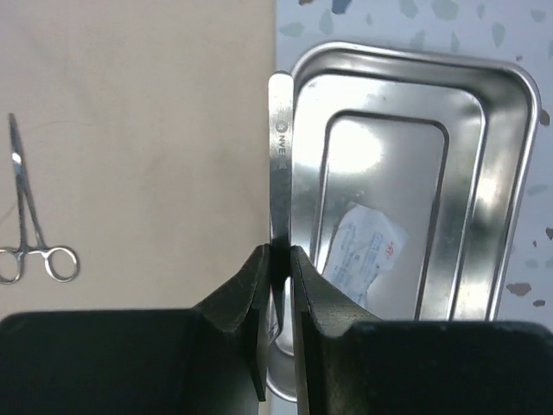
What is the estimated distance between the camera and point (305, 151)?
9.92 inches

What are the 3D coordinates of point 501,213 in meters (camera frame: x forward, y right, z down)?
(0.229, 0.148, 0.001)

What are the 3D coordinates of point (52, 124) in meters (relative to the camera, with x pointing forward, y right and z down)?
(0.241, -0.166, -0.063)

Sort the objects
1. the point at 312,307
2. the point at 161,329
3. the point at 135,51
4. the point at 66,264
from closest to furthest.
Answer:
the point at 161,329
the point at 312,307
the point at 135,51
the point at 66,264

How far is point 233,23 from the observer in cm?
23.5

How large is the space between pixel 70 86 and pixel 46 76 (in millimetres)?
17

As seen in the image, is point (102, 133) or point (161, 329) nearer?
point (161, 329)

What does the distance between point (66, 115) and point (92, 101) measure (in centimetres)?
2.2

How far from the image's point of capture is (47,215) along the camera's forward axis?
25.1cm

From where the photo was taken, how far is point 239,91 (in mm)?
242

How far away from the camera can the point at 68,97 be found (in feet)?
0.78

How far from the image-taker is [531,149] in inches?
8.35

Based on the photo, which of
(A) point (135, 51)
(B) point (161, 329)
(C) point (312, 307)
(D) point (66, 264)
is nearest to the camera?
(B) point (161, 329)

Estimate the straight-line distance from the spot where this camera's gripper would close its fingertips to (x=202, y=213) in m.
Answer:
0.12

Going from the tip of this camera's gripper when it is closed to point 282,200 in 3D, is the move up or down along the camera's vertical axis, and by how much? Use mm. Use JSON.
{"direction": "up", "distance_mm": 23}

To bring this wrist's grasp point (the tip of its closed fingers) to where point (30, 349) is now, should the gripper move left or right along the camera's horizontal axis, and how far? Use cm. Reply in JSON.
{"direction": "left", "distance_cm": 2.2}

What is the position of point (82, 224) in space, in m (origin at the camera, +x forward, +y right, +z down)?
(0.253, -0.151, 0.009)

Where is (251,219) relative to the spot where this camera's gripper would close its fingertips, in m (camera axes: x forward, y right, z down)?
(0.108, -0.023, -0.013)

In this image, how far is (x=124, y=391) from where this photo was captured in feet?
0.10

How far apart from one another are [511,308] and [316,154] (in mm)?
206

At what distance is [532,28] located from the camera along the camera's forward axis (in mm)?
244

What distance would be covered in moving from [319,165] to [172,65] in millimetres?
126

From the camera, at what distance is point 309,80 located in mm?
243

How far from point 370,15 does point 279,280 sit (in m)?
0.20

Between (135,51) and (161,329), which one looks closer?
(161,329)

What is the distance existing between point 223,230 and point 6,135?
0.555ft
